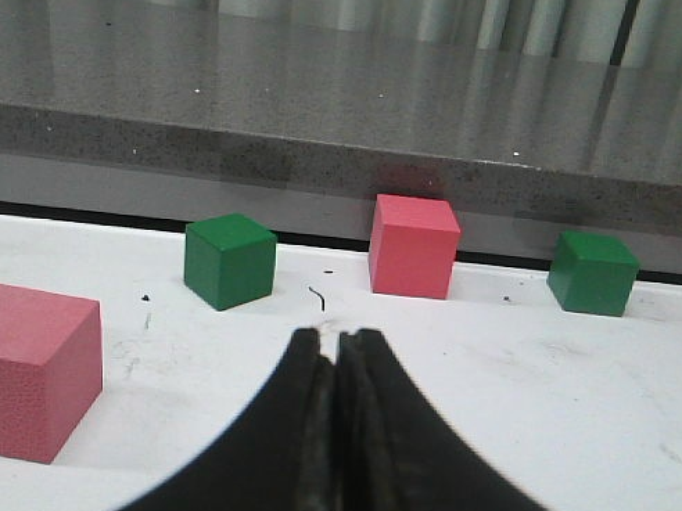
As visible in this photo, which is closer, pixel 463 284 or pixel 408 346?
pixel 408 346

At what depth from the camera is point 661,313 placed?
1.826ft

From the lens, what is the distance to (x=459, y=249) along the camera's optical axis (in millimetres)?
595

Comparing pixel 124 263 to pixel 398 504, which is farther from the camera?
pixel 124 263

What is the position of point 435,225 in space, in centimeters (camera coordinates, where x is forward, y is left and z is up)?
(51.0, -7.1, 2.3)

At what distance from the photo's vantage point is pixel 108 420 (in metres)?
0.372

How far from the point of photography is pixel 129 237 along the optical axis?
559 millimetres

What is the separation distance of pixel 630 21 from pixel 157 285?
989mm

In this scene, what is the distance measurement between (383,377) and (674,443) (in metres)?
0.379

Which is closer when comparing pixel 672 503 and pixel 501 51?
pixel 672 503

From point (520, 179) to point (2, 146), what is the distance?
1.385ft

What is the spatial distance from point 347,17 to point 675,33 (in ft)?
1.845

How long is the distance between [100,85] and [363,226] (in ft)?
0.887

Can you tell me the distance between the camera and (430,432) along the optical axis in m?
0.086

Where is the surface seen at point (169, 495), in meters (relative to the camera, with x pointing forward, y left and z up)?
(0.068, 0.017, -0.023)

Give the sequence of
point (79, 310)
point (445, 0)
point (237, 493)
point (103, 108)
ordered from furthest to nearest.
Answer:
point (445, 0)
point (103, 108)
point (79, 310)
point (237, 493)

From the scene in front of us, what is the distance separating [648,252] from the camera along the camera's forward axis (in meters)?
0.594

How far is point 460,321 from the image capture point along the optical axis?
50.6 centimetres

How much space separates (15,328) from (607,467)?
0.322 meters

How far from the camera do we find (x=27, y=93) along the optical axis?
0.562 m

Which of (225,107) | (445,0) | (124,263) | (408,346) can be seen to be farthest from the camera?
(445,0)

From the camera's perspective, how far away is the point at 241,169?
559 millimetres

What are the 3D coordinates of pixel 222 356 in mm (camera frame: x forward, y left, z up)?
(433, 75, -64)
